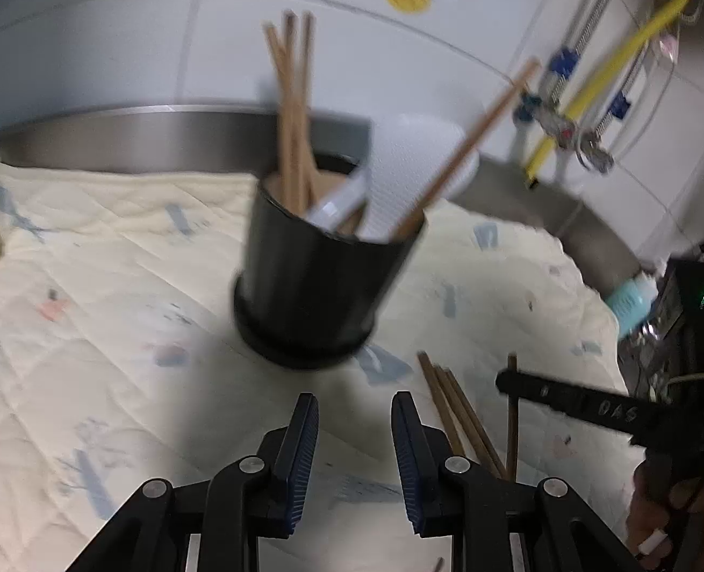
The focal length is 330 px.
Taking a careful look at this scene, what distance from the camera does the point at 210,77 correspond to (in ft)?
0.74

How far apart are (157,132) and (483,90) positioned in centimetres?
34.0

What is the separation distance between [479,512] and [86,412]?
0.21 metres

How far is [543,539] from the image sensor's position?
0.05 m

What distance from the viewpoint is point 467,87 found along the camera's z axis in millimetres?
310

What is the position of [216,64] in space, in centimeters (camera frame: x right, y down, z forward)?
(-11.5, -19.2, 22.0)

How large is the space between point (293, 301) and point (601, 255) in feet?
1.85

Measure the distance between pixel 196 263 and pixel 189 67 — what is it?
173mm

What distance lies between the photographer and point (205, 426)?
17.0 cm

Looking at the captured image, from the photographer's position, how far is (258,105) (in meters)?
0.26

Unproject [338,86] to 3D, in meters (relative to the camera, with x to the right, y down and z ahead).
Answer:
(-0.013, -0.190, 0.275)

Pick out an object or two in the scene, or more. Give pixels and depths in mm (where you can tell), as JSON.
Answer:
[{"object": "quilted cloth", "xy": [85, 286], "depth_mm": 200}, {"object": "black utensil holder", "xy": [322, 286], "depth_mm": 174}, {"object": "tiled wall", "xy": [85, 38]}, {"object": "white rice paddle", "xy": [402, 173], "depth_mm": 199}]

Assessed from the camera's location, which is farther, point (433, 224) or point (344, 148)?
point (433, 224)

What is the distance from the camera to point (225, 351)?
21.0 centimetres

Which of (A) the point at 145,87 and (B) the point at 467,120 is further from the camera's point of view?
(B) the point at 467,120

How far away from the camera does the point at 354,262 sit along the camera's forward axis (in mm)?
163

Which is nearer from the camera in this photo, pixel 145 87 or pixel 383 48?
pixel 145 87

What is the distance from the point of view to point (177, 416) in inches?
6.61
